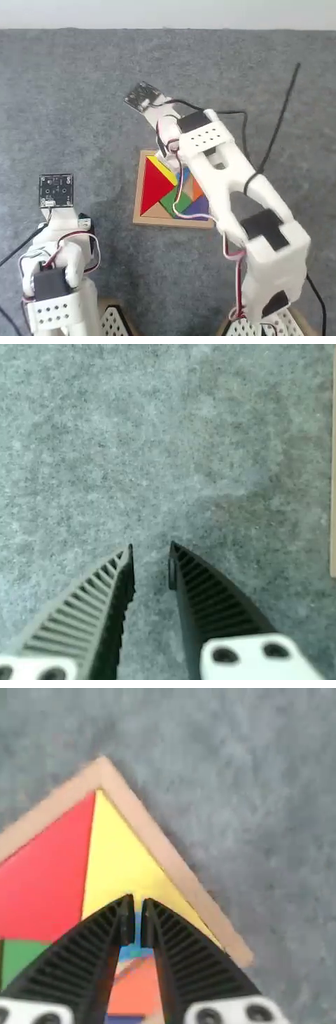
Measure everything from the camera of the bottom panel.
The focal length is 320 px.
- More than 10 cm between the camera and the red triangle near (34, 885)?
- yes
